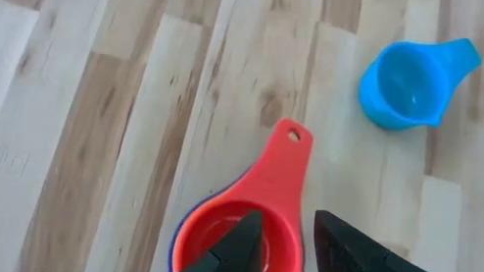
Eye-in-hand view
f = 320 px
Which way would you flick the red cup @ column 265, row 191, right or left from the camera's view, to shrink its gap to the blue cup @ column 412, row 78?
right
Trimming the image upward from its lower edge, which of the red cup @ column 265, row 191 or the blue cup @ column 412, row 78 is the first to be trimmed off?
the red cup
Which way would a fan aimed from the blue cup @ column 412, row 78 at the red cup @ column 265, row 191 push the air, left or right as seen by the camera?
left
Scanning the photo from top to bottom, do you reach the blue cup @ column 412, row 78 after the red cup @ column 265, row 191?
no
